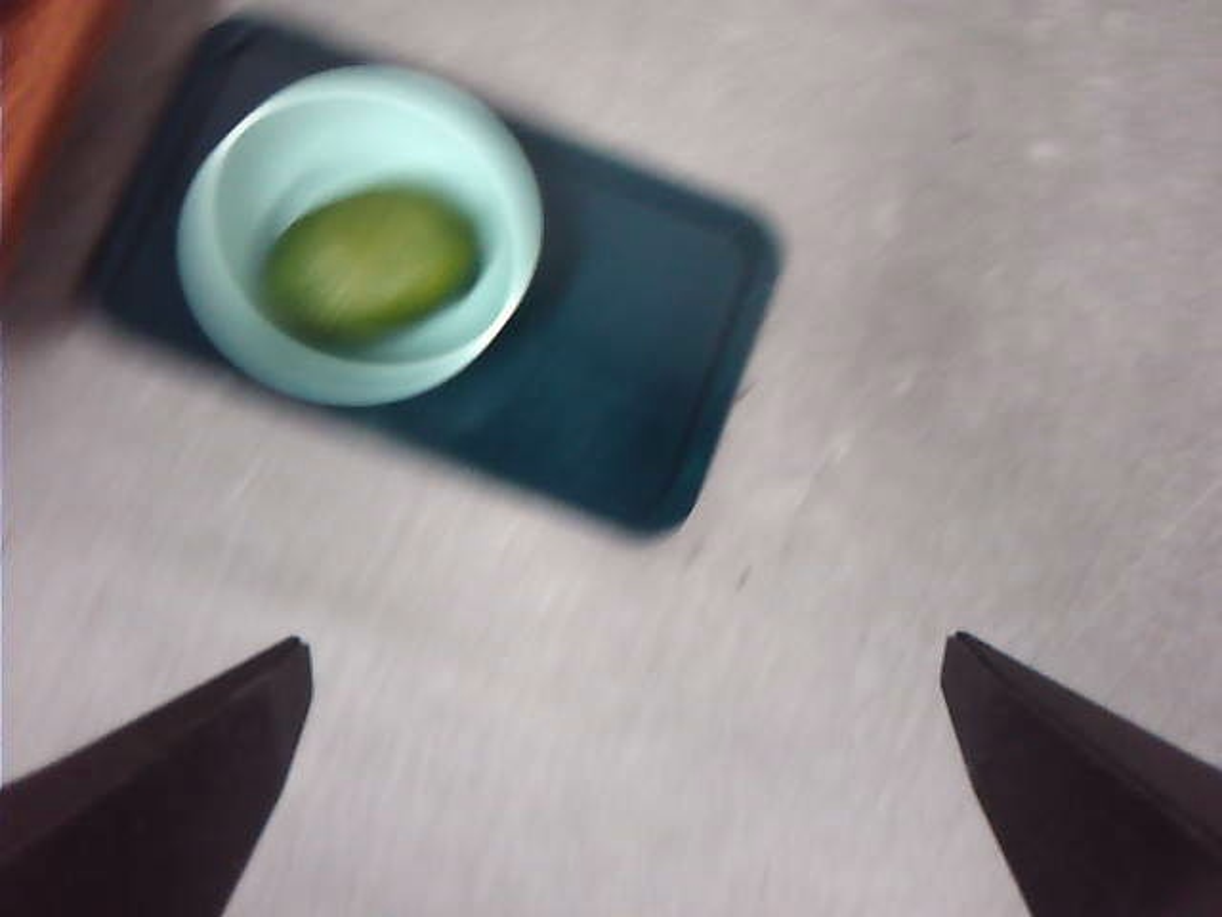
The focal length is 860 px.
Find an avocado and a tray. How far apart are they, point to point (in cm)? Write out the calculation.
Avocado: pixel (369, 262), depth ≈ 31.8 cm
Tray: pixel (629, 365), depth ≈ 37.8 cm
Gap across the image ≈ 10.1 cm
Depth gap = 37.8 − 31.8 = 6.0 cm
Distance = √(gap across the image² + depth gap²) = √(10.1² + 6.0²) = 11.7 cm
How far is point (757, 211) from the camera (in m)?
0.399
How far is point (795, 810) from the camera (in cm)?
36.6
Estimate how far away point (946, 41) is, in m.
0.422
